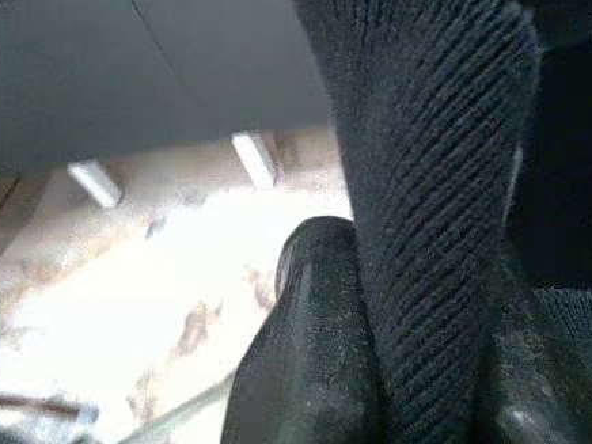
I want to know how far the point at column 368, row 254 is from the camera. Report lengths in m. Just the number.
0.062
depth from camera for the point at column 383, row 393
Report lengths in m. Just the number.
0.057
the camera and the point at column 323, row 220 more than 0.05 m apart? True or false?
true
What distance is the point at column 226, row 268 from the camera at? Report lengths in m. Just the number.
1.072
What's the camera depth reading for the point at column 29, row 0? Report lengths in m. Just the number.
0.826
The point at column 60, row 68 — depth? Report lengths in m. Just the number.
0.915
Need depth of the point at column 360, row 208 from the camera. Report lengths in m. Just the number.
0.064
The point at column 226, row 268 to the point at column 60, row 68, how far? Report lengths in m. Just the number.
0.445
